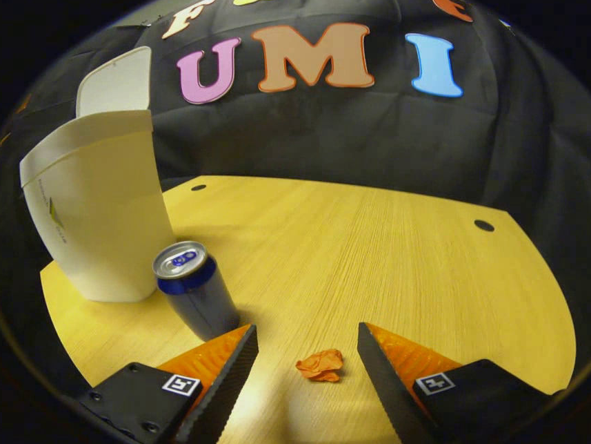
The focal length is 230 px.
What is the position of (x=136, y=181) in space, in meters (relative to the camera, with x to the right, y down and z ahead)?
(-0.195, -0.064, 0.227)

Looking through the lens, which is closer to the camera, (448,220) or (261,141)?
(448,220)

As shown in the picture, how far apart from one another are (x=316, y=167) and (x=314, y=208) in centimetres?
24.9

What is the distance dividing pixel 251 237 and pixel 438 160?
0.54m

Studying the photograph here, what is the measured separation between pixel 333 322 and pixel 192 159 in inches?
31.09

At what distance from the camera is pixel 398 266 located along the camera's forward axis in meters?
0.27

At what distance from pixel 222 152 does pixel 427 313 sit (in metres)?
0.74

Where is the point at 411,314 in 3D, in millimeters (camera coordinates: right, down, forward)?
(123, 107, 197)

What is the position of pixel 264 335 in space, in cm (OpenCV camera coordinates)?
(-3.1, 12.0, 18.9)

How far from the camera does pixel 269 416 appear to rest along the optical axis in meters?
0.11

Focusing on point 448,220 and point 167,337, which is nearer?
point 167,337

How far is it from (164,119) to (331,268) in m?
0.85

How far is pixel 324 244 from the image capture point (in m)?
0.33

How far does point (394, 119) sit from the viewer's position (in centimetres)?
51.0

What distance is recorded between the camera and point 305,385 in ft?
0.45

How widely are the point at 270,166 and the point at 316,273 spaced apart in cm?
50.7

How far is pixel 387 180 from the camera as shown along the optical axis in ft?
1.97

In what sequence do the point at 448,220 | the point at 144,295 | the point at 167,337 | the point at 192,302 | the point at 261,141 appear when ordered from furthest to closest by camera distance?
the point at 261,141
the point at 448,220
the point at 144,295
the point at 167,337
the point at 192,302

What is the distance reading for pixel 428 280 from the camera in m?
0.24

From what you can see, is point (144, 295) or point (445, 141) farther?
point (445, 141)

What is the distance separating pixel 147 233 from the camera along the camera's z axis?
25.0 cm

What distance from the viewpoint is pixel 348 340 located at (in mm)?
178

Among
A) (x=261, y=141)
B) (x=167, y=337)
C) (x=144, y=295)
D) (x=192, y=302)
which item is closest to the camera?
(x=192, y=302)
